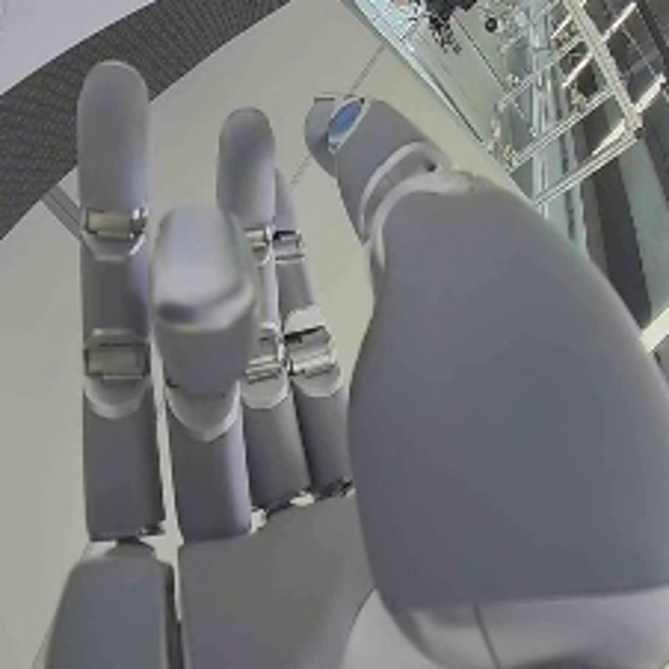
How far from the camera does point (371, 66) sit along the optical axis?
98.2cm

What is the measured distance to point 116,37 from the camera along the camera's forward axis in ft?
0.804

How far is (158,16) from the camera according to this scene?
0.907 feet

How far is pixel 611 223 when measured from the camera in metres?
1.999

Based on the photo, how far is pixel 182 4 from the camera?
0.295 m

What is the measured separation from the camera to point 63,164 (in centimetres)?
29.8

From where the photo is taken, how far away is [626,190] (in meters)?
1.997

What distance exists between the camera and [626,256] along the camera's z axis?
6.111 feet

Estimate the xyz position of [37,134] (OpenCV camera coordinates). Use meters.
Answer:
(-0.220, -0.105, 0.232)

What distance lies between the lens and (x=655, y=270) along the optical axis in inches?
68.17
